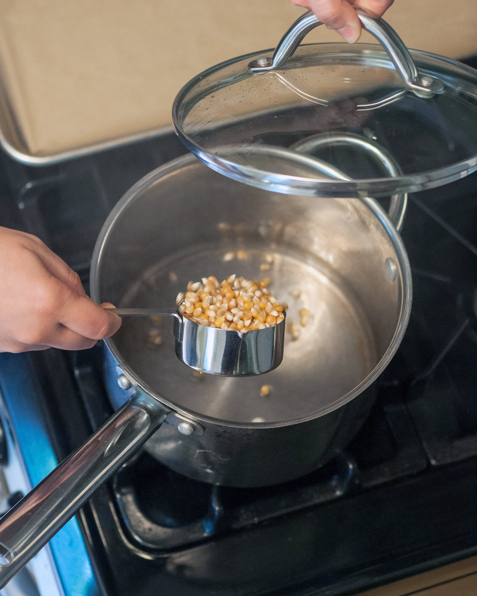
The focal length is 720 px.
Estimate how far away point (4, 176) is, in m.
0.573
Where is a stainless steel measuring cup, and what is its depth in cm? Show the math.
Pixel: (222, 346)
Opposite edges: (109, 310), (282, 358)
Size in the image = sqrt((282 - 109)^2 + (358 - 310)^2) = 180 px
True size: about 11.1 cm
Depth = focal length * true size / size in the image = 720 * 11.1 / 180 = 44.4 cm
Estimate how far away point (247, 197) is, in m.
0.550
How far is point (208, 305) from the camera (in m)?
0.470
